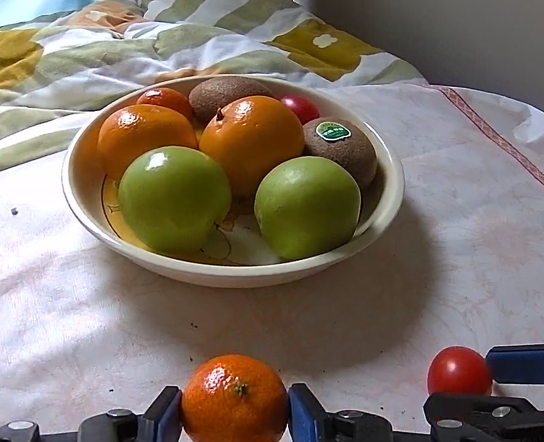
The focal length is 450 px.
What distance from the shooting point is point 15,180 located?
28.2 cm

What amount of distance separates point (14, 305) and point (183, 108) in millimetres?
165

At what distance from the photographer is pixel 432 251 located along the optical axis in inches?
10.50

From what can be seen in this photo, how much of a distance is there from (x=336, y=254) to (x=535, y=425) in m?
0.119

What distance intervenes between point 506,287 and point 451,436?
0.196 meters

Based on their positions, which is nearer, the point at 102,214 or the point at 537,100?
the point at 102,214

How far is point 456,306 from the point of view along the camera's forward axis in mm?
237

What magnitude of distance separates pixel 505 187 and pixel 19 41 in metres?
0.881

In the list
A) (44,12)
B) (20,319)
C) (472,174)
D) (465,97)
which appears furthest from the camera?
(44,12)

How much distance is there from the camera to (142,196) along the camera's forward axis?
208 millimetres

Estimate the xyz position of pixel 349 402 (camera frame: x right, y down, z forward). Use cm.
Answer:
(3.6, 8.0, 18.9)

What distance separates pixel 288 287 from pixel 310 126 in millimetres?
106

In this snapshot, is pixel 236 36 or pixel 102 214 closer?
pixel 102 214

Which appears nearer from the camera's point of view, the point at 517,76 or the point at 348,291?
the point at 348,291

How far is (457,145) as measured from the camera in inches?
14.44

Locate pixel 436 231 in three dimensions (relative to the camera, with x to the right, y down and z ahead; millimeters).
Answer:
(107, 4, 280)

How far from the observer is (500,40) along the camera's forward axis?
2.732 ft

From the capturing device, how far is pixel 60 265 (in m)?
0.231

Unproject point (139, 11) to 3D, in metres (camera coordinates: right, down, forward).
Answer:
(-0.333, -0.570, 1.076)

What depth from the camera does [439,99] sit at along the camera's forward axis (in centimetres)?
41.8

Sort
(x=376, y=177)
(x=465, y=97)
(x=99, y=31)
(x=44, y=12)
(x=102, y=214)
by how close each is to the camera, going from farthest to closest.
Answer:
(x=44, y=12) > (x=99, y=31) > (x=465, y=97) > (x=376, y=177) > (x=102, y=214)

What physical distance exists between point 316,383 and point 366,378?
24 millimetres

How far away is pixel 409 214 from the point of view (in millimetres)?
289
